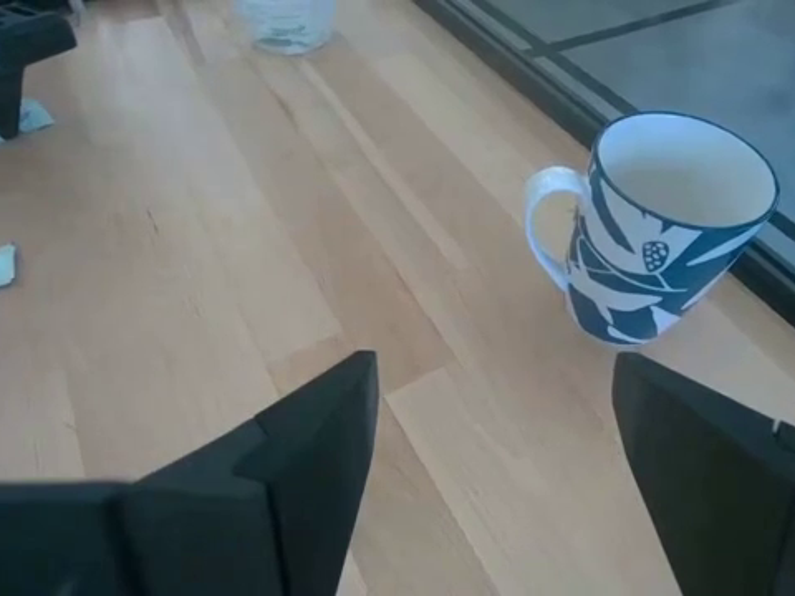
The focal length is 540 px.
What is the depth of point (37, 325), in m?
0.299
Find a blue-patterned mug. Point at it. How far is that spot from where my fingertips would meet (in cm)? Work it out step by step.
Where the fingertips would meet: at (497, 389), depth ≈ 10.9 cm
Blue-patterned mug: at (674, 191), depth ≈ 29.5 cm
Forward = object depth - fingertip depth = 29.5 - 10.9 = 18.6 cm
Right of the fingertips ≈ 11.6 cm
Down from the fingertips ≈ -7.7 cm
Straight-line distance = √(forward² + right² + down²) = √(18.6² + 11.6² + (-7.7)²) = 23.2 cm
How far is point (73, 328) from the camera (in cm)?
29.9
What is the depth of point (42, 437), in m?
0.260
